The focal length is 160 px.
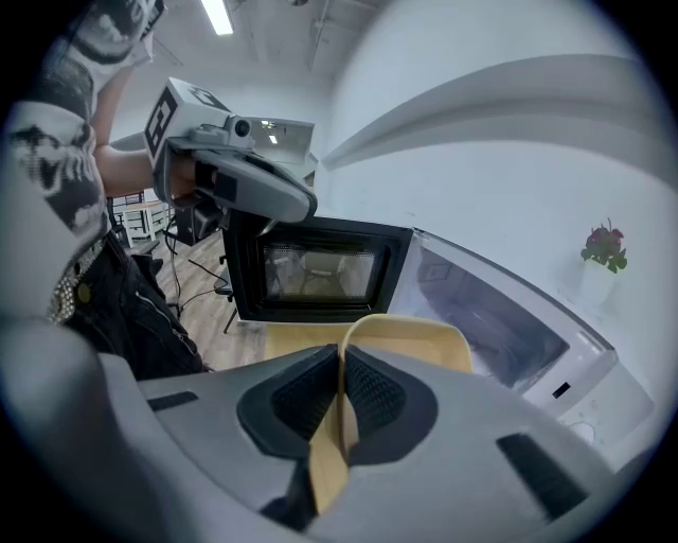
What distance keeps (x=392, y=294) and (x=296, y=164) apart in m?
4.934

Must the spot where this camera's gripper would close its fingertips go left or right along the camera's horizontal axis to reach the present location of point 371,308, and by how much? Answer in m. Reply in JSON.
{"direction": "right", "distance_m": 0.081}

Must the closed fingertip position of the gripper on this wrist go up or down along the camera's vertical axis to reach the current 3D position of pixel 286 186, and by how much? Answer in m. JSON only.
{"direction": "up", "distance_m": 0.117}

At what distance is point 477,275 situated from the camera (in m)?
0.189

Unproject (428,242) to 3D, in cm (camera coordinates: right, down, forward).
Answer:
(16.6, -5.2, 27.7)

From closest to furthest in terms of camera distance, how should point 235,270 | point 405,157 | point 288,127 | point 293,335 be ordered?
point 235,270
point 293,335
point 405,157
point 288,127

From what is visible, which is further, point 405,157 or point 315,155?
point 315,155

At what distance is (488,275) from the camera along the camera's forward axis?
17.2cm

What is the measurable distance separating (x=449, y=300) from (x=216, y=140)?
0.602 metres

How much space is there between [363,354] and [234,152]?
0.206 meters

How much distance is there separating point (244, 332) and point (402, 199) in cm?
141.6

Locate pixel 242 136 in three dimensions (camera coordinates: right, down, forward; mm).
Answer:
(-103, -140, 123)

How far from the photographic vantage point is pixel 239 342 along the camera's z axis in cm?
99.8

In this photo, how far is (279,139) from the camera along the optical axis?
3601 mm

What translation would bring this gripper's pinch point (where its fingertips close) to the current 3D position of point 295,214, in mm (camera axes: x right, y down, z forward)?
(-28, -96, 12)

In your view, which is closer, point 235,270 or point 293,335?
point 235,270

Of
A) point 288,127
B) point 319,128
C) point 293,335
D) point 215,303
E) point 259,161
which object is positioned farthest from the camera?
point 288,127

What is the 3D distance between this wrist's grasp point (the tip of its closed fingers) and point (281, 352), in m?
0.245

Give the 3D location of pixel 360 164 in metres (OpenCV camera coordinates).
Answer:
(0.191, -0.975, 1.329)

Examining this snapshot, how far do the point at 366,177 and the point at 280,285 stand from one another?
127.0cm

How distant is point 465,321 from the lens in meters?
0.362

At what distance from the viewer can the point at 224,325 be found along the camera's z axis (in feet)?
3.579

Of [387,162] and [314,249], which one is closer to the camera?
[314,249]

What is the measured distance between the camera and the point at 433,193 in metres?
0.601

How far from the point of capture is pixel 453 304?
425 millimetres

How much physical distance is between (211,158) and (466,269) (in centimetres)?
32.7

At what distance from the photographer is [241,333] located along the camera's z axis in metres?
1.068
